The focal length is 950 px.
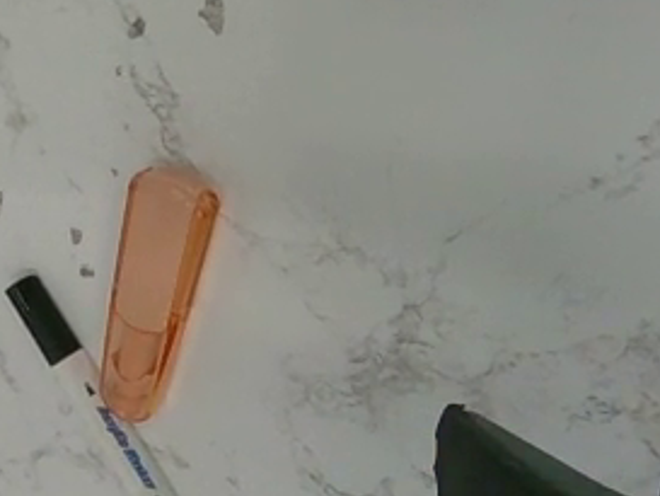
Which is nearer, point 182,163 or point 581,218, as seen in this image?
point 581,218

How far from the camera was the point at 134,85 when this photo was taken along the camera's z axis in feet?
0.92

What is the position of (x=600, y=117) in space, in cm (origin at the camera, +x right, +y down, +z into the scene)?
(6.3, -3.1, 24.1)

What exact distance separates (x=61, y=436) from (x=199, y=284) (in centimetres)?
8.7

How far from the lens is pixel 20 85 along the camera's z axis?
294 millimetres

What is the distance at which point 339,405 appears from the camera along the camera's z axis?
28.5 centimetres

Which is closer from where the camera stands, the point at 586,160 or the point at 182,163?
the point at 586,160

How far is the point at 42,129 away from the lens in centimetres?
29.6

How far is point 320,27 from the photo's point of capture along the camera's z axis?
25.8cm

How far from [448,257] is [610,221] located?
0.04 m

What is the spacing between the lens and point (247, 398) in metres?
0.29

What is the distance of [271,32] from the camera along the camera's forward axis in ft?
0.86

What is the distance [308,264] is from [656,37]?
0.344ft

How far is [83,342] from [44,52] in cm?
9.6

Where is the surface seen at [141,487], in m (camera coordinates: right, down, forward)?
(-0.063, 0.080, 0.308)

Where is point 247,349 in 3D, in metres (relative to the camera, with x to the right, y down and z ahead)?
(-0.026, 0.031, 0.291)

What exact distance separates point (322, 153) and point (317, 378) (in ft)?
0.22

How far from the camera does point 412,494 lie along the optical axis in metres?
0.28

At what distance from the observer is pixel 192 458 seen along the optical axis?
309 mm

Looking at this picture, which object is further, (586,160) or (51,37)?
(51,37)

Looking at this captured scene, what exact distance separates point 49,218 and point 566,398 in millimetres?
167
